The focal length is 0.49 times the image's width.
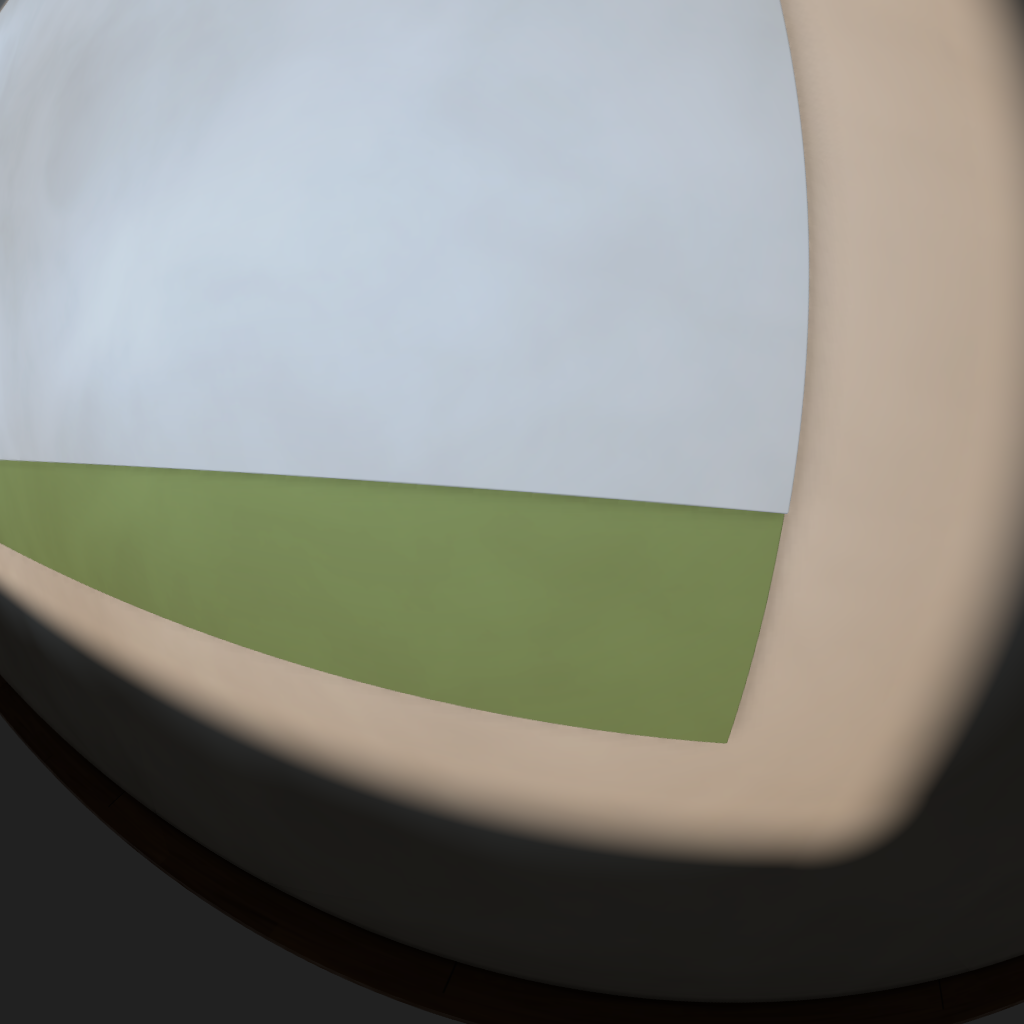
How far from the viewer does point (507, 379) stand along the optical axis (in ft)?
1.124

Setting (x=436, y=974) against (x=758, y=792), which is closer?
(x=758, y=792)

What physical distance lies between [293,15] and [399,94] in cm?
17.8

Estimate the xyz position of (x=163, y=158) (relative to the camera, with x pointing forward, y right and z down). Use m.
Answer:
(0.351, -0.367, -0.373)

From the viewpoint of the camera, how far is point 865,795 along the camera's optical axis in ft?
1.327

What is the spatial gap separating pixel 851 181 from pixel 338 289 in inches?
15.54

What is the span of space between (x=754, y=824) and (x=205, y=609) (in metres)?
0.711

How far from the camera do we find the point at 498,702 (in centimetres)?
45.8

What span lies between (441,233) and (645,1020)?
4.467ft

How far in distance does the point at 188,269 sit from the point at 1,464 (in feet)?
2.783

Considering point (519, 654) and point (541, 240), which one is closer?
point (541, 240)

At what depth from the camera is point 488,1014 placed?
2.292 feet

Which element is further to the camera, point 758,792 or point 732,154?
point 758,792

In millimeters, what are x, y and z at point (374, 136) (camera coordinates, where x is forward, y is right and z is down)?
(302, -105, -286)

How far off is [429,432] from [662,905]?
0.707m

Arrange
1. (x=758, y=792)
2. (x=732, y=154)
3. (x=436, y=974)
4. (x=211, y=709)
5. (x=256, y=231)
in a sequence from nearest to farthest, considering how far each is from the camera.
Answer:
1. (x=732, y=154)
2. (x=256, y=231)
3. (x=758, y=792)
4. (x=211, y=709)
5. (x=436, y=974)

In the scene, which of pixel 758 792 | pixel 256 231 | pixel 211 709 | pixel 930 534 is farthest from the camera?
pixel 211 709

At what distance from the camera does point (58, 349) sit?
0.490 m

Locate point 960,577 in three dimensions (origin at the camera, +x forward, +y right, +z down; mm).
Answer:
(311, 383, 56)

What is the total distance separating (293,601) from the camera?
49.3 cm

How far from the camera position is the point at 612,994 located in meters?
0.732

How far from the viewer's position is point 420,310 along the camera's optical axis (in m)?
0.342

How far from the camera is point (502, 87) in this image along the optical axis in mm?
267
